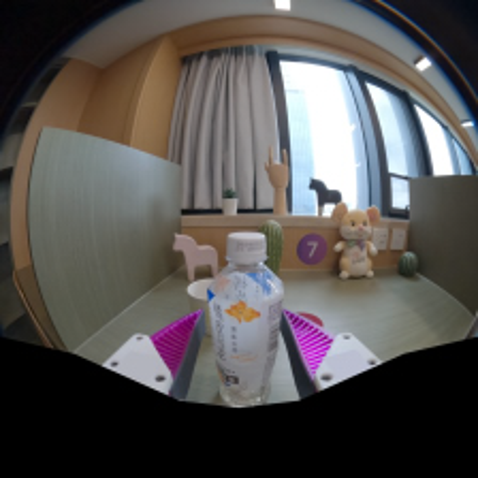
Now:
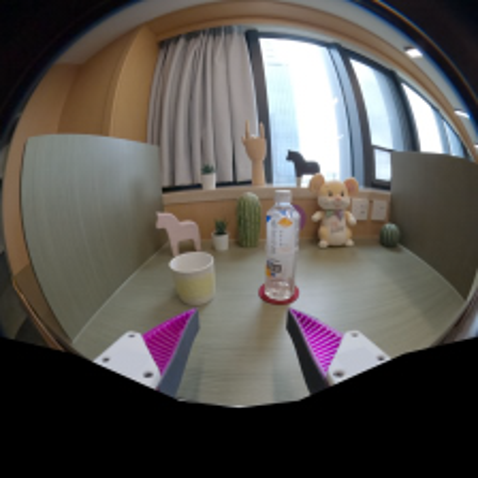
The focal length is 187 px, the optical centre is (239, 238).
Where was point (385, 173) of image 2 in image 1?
[401, 202]
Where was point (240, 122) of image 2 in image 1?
[262, 148]
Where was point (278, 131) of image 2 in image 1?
[298, 159]
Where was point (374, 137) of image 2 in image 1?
[391, 165]
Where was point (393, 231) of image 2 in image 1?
[412, 259]
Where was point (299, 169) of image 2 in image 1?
[321, 198]
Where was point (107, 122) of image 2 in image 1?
[129, 134]
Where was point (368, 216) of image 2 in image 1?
[387, 246]
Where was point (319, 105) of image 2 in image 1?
[338, 133]
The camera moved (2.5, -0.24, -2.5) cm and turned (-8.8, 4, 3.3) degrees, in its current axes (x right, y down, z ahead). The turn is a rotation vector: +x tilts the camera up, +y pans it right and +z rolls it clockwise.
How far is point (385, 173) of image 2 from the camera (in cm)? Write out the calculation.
Same point in image 1: (401, 202)
Lens distortion: too large to triangulate
Estimated depth ≈ 110.7 cm
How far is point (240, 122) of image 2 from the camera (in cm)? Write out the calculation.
Same point in image 1: (262, 148)
Lens distortion: too large to triangulate
Estimated depth ≈ 85.9 cm
